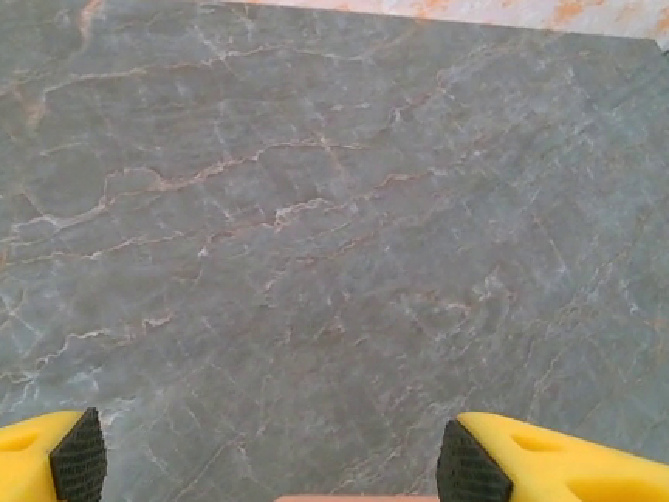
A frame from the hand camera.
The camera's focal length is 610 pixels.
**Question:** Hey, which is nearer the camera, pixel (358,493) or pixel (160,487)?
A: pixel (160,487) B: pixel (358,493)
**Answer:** A: pixel (160,487)

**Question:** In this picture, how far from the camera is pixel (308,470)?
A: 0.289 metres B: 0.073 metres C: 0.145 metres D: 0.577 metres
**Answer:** A: 0.289 metres

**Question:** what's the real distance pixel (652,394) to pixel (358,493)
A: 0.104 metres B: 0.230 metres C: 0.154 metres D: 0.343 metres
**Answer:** B: 0.230 metres

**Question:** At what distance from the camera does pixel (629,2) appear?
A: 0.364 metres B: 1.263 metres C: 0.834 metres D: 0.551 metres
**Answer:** D: 0.551 metres

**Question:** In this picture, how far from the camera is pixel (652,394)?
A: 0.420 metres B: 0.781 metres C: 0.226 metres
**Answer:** A: 0.420 metres

